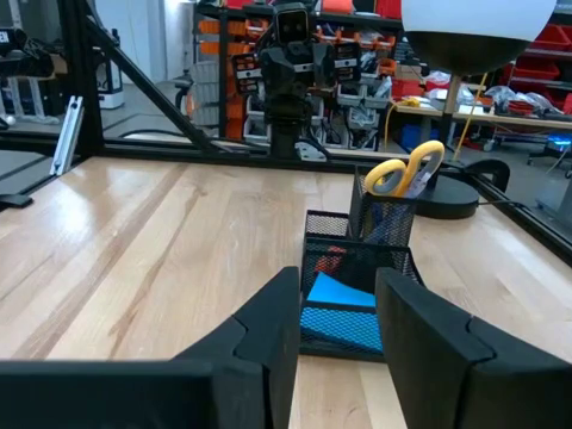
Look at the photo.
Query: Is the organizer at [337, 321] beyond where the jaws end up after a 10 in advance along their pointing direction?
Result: no
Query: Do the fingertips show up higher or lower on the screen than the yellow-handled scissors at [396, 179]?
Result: lower
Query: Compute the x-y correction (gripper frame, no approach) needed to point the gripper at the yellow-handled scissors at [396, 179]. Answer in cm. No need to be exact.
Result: right 8 cm / down 4 cm
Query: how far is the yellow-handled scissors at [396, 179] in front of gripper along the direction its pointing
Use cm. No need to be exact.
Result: about 26 cm
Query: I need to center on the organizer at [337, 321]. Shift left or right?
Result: right
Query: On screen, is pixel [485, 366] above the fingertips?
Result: no
